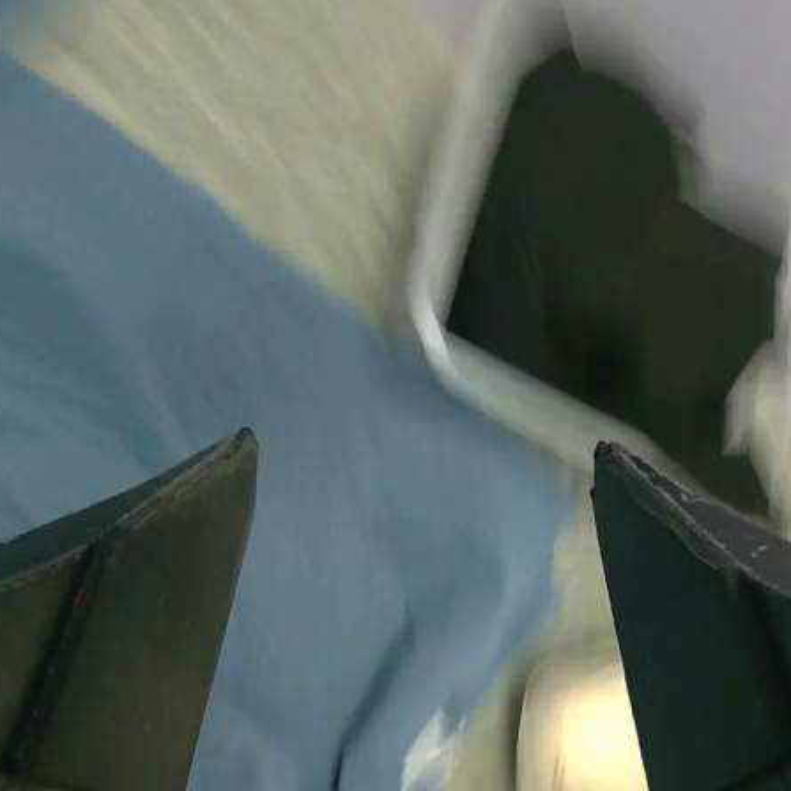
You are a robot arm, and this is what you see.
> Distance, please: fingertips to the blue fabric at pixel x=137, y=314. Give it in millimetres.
299
